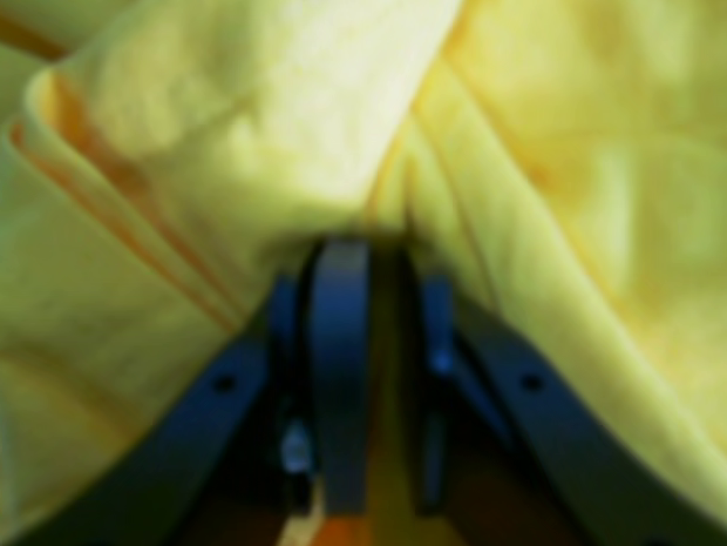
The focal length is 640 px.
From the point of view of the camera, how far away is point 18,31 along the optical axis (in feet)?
0.431

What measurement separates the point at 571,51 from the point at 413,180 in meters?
0.039

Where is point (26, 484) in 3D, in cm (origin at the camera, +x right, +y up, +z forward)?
(-6.3, -4.0, 12.0)

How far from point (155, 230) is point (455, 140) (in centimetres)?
5.6

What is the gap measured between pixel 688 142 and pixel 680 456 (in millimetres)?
54

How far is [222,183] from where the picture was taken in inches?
4.37

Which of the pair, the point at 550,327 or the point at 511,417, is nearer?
the point at 511,417

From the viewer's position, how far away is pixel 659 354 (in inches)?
4.29

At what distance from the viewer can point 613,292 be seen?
0.110m

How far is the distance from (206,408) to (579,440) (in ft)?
0.145

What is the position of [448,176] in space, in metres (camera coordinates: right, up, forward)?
(0.015, 0.017, 0.115)

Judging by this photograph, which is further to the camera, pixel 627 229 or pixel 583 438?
pixel 627 229

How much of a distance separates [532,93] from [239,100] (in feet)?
0.170

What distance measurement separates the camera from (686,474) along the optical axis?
105mm

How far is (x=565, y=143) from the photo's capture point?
11.6 cm

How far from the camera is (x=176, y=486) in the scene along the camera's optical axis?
0.065 meters

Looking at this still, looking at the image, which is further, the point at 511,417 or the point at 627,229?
the point at 627,229

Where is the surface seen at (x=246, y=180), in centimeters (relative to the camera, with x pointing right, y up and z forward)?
(-2.0, 1.5, 11.1)

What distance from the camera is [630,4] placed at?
0.120 meters

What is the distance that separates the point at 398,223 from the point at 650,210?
4.4cm

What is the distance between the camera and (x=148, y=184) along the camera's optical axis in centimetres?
11.3
